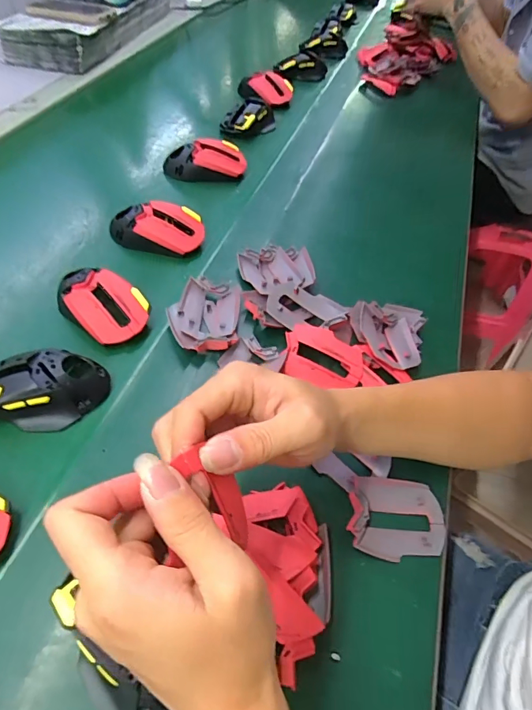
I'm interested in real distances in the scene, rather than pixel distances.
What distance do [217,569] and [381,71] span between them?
1.027 m

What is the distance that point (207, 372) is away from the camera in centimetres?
43.2

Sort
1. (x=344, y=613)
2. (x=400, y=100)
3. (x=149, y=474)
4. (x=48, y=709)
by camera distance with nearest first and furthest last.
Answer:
(x=149, y=474), (x=48, y=709), (x=344, y=613), (x=400, y=100)

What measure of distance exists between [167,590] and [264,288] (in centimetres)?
34.8

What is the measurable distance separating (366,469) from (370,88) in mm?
805

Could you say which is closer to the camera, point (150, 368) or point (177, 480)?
point (177, 480)

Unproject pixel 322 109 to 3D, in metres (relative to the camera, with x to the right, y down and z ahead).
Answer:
(0.106, -0.458, 0.815)

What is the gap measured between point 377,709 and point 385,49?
3.622 feet

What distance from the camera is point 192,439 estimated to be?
8.58 inches

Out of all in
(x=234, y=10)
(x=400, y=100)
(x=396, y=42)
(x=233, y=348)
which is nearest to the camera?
(x=233, y=348)

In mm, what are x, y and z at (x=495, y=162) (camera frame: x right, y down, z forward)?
(486, -407, 924)

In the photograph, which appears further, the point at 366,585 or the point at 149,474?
the point at 366,585

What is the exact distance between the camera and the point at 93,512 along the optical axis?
7.00 inches

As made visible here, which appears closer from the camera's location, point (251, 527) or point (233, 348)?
point (251, 527)

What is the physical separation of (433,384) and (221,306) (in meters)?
0.226

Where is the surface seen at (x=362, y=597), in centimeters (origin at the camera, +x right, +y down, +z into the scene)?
(7.0, 17.7, 31.8)

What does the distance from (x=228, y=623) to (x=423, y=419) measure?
0.223 meters

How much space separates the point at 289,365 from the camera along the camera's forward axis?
0.417 m

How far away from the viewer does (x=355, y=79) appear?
2.967 feet

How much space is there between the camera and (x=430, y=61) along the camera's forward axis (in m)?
0.927

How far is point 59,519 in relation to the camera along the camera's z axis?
6.79 inches

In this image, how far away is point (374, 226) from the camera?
641 millimetres

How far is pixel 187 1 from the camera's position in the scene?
3.529 feet
